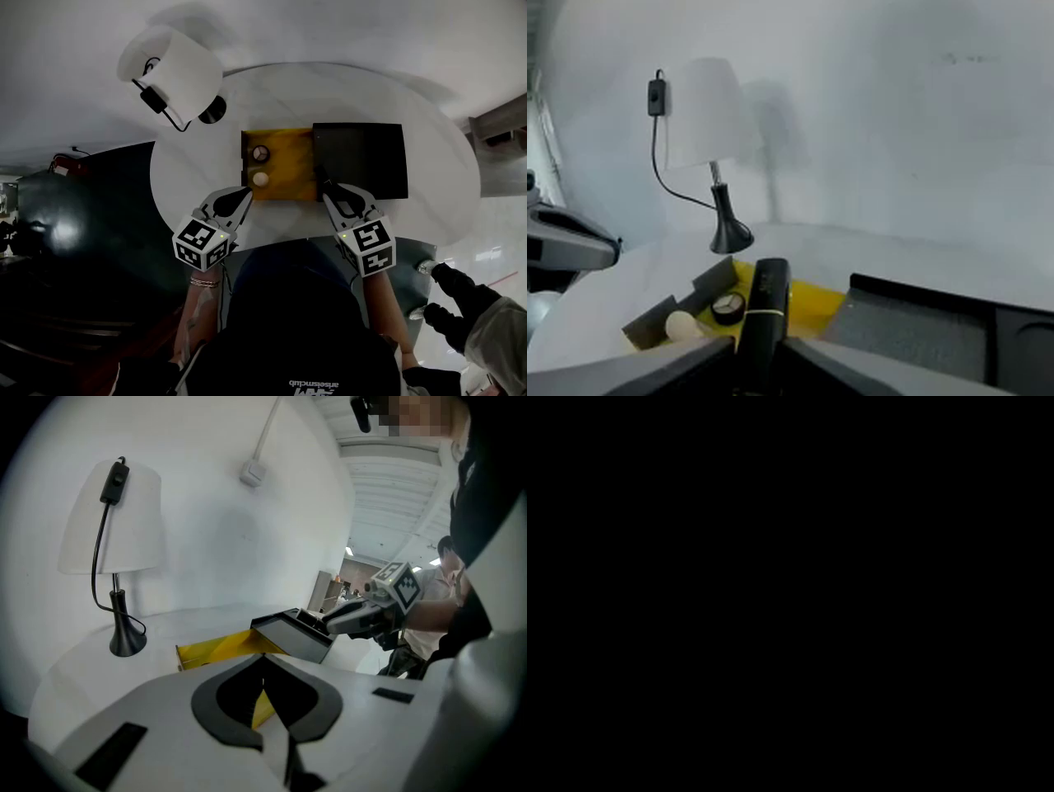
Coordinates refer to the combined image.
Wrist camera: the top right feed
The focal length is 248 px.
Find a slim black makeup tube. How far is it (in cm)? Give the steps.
Pixel: (766, 292)
Opposite edges: (742, 326), (785, 332)
Apparent size = √((785 − 742)² + (332 − 326)²) = 43 px
Actual size ≈ 1.9 cm
Distance = focal length × actual size / apparent size = 248 × 1.9 / 43 = 11.0 cm
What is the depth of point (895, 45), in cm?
33.1
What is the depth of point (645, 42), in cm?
71.5
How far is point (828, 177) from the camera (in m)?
0.509
